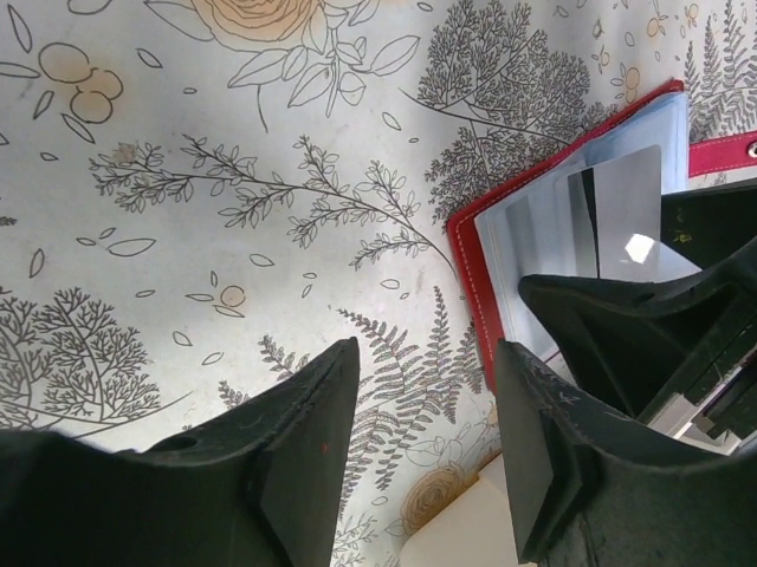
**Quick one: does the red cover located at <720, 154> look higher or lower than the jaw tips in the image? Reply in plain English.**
The red cover located at <720, 154> is higher in the image.

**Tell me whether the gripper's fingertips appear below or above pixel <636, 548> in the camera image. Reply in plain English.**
The gripper's fingertips appear above pixel <636, 548> in the camera image.

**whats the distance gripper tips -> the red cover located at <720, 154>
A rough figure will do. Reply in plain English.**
The red cover located at <720, 154> is 250 mm away.

